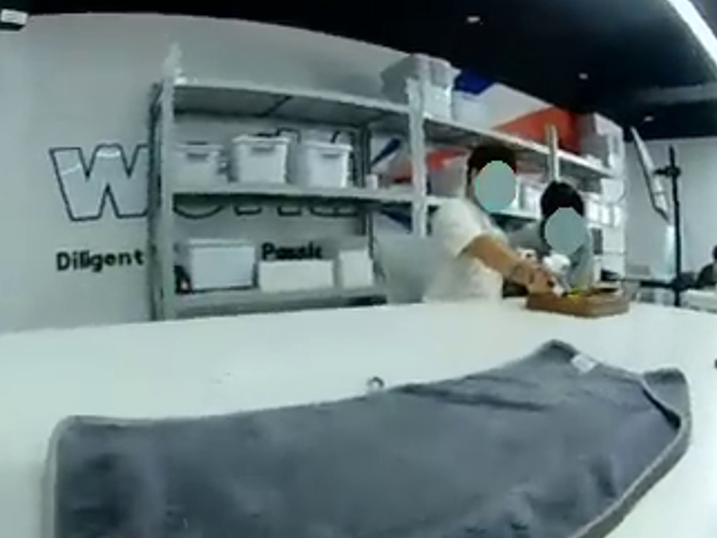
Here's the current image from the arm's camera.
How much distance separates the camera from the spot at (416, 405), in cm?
49.3 cm
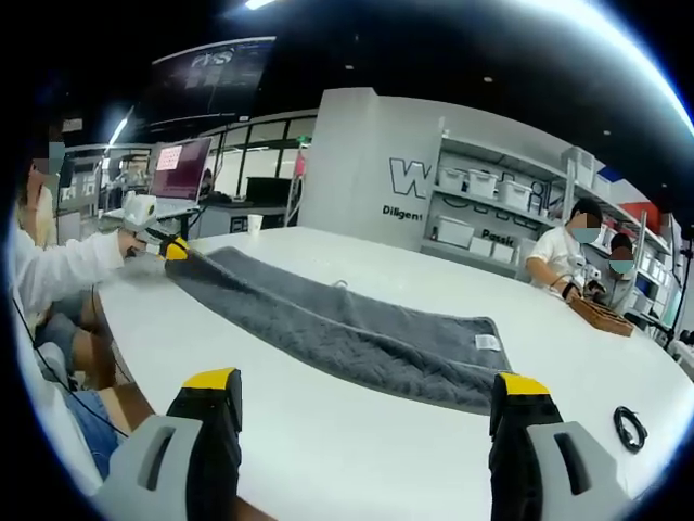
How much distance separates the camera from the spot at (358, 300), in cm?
46.3 cm
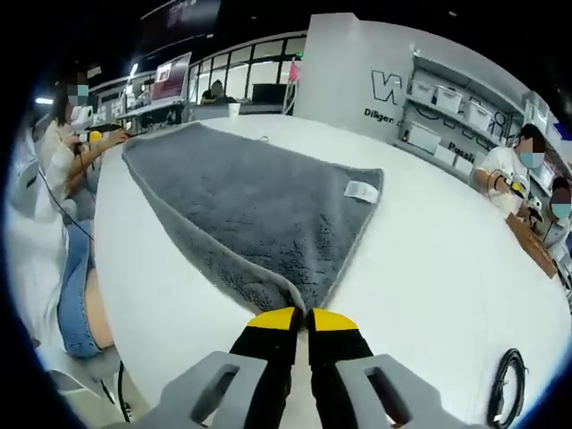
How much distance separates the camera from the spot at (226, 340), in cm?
10.6 cm
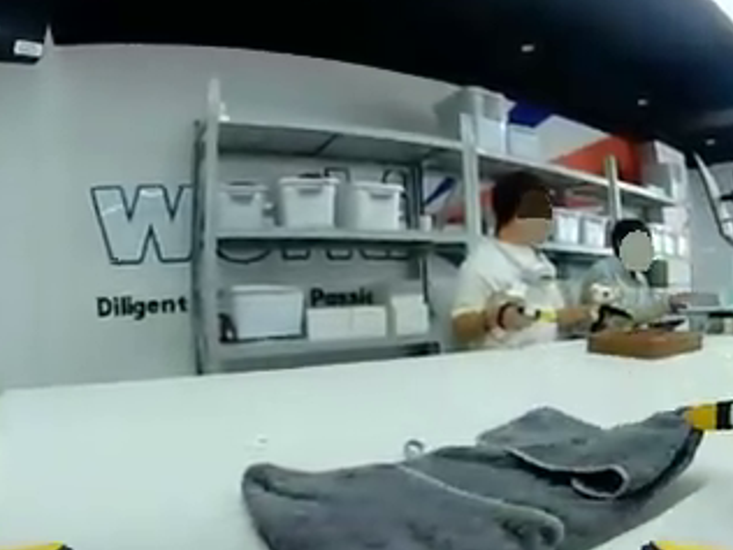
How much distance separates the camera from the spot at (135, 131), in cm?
261.6 cm
